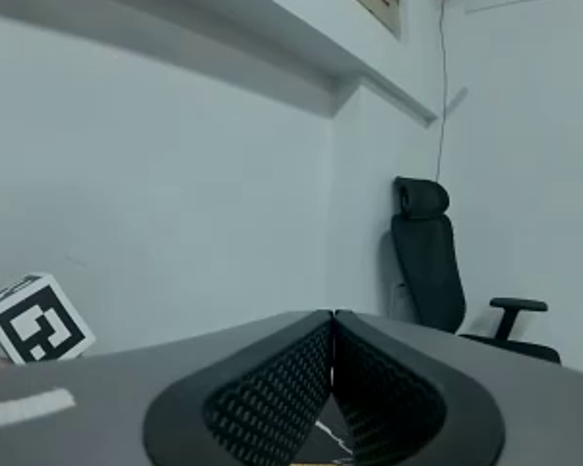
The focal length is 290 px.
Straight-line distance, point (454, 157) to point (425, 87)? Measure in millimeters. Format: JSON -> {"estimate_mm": 400}
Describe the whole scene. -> A wrist or hand-held camera looks past a dark gripper with textured fingers toward a corner of a room with pale walls. A black office chair with a headrest stands on the right, and a white cube with a black square marker is at the left edge. A thin cable runs down the wall above the chair.
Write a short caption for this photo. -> Gripper view of a pale-walled room
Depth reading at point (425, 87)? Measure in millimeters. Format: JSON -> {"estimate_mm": 1057}
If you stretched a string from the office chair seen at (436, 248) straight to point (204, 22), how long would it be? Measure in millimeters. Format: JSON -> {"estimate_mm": 1078}
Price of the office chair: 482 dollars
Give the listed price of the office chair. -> 482 dollars
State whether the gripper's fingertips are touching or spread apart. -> Touching, or nearly so
